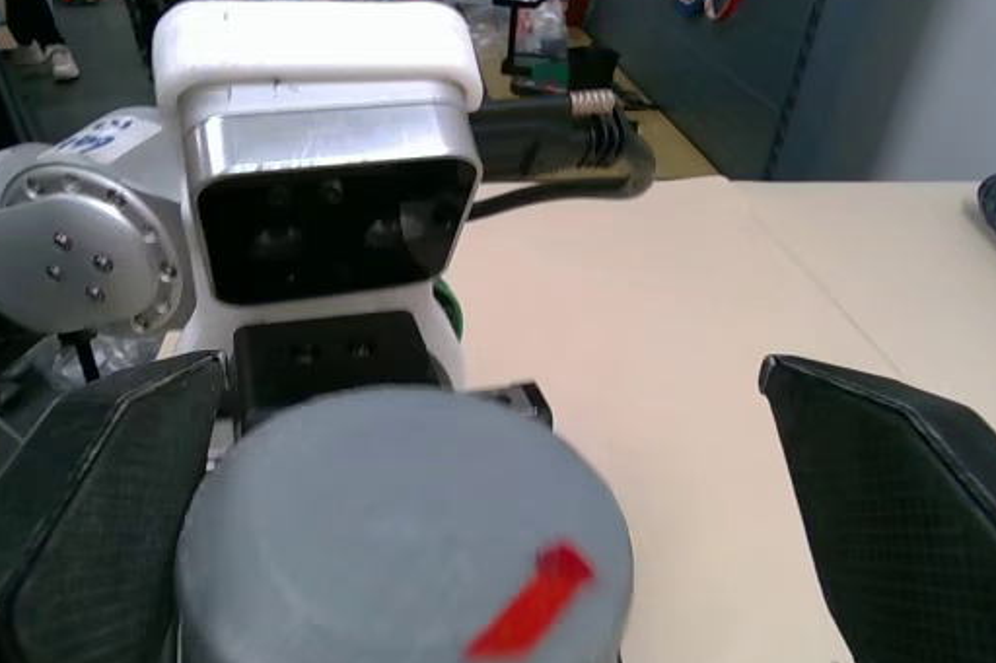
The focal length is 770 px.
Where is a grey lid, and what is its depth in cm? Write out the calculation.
Location: (368, 529)
Edge pixels: (177, 563), (631, 563)
Size in pixels = 631 - 177 = 454 px
Physical size ≈ 4.5 cm
Depth = focal length · physical size / size in pixels = 770 · 4.5 / 454 = 7.6 cm
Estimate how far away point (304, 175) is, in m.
0.106
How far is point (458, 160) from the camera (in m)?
0.113
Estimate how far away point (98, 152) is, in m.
0.218
